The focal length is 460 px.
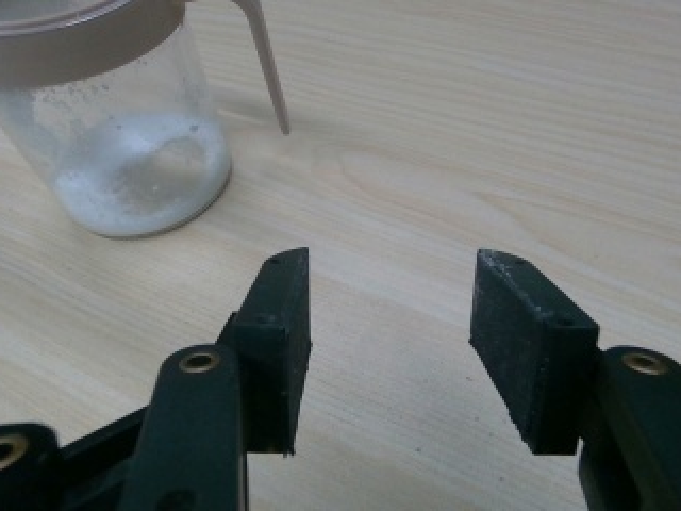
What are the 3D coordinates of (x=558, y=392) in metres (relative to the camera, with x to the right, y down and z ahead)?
(0.035, 0.022, 0.072)

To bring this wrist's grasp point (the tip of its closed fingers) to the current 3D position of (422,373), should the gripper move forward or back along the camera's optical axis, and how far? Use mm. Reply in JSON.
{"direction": "forward", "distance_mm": 50}

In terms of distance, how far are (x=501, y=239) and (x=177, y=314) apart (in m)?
0.136

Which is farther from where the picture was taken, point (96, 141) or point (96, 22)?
point (96, 141)

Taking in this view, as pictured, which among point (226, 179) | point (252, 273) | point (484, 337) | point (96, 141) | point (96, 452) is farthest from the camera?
point (226, 179)

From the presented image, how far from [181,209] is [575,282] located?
16.7 centimetres

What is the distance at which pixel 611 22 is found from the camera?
29.8cm

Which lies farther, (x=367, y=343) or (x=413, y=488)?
(x=367, y=343)

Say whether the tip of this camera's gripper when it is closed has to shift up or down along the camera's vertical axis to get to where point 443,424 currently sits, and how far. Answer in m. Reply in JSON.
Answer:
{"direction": "down", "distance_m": 0.049}

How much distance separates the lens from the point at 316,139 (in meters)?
0.241

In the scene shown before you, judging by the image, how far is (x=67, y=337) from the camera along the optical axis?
7.01 inches

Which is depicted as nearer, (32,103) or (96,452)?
(96,452)

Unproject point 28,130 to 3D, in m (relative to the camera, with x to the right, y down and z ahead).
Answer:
(-0.109, -0.043, 0.163)

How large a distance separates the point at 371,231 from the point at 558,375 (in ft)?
0.444

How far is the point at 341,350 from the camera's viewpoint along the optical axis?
169mm

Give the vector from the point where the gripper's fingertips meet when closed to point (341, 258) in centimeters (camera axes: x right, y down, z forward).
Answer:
(-1.1, -0.5, 8.1)

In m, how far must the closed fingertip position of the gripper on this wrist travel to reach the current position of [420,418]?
0.064

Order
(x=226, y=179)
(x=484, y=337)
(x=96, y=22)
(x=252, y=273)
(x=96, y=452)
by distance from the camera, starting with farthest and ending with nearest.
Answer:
1. (x=226, y=179)
2. (x=252, y=273)
3. (x=96, y=22)
4. (x=484, y=337)
5. (x=96, y=452)

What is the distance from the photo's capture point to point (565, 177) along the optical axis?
21.5cm

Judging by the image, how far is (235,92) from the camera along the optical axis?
26.9 centimetres

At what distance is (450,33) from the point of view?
299 millimetres

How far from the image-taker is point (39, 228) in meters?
0.213

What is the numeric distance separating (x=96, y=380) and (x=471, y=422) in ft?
0.432

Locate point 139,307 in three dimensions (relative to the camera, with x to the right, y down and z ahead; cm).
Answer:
(-7.9, 2.1, 18.5)

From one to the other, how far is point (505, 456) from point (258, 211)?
14.0 cm

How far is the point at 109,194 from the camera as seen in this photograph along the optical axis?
18.6cm

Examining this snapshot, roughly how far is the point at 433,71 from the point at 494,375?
0.746 feet
